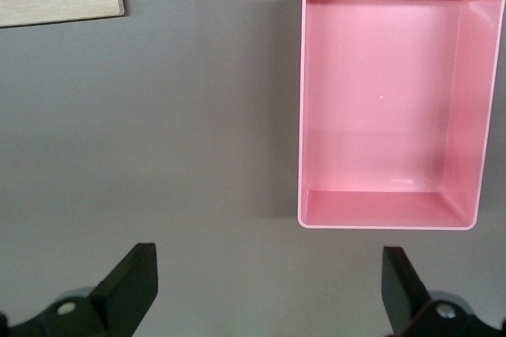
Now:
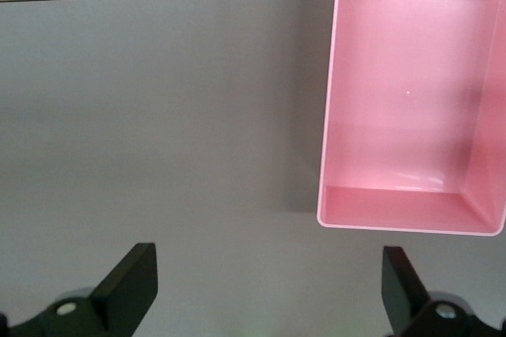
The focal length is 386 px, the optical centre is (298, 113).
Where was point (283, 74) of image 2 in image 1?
[261, 85]
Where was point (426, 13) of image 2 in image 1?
[392, 22]
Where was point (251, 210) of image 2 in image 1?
[238, 217]
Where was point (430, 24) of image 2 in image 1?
[397, 32]
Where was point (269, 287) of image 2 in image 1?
[259, 293]
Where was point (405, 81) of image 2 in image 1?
[377, 87]
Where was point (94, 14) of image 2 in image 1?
[82, 36]
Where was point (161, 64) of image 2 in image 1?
[146, 81]
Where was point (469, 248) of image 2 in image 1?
[451, 245]
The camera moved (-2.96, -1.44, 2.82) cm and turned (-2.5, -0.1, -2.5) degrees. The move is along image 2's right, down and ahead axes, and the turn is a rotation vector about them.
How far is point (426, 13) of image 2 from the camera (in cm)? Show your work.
Same point in image 1: (392, 22)
Lens distortion: small
With the camera's turn undone = (392, 22) rotated by (2.5, 0.1, 2.5) degrees = (398, 8)
Parallax in x = 398 - 426 = -28 px
Pixels from centre = 398 - 298 = 100 px
Depth = (focal length × move right - pixels from centre × move ahead) / parallax = (386 × (-2.96) - 100 × 2.82) / (-28) = (-1142.56 - 282) / (-28) = -1424.56 / (-28) = 50.9 cm
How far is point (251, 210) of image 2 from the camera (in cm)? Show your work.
Same point in image 1: (238, 217)
Lens distortion: small
With the camera's turn undone = (238, 217) rotated by (2.5, 0.1, 2.5) degrees = (235, 196)
Parallax in x = 235 - 251 = -16 px
Pixels from centre = 235 - 298 = -63 px
Depth = (focal length × move right - pixels from centre × move ahead) / parallax = (386 × (-2.96) - (-63) × 2.82) / (-16) = (-1142.56 - (-177.66)) / (-16) = -964.9 / (-16) = 60.3 cm
